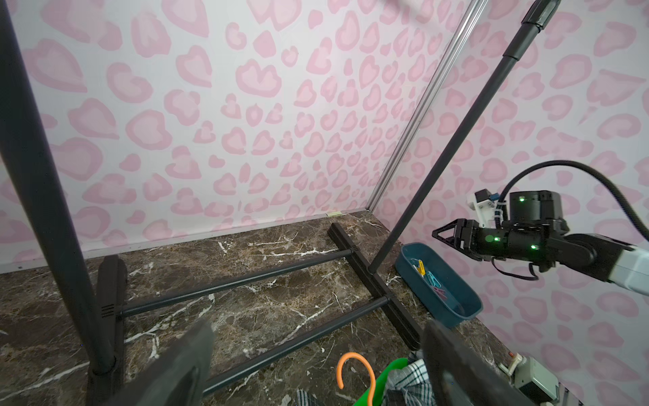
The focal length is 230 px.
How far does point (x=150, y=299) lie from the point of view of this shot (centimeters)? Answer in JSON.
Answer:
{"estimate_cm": 40.2}
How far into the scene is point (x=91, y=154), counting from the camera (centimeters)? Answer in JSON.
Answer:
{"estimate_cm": 39.2}
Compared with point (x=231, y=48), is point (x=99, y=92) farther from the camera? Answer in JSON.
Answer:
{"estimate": false}
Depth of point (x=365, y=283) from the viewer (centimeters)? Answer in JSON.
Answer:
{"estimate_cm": 63.6}
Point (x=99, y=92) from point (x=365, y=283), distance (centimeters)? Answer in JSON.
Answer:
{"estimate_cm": 66.9}
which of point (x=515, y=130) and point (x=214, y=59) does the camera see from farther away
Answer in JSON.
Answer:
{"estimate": "point (x=515, y=130)"}
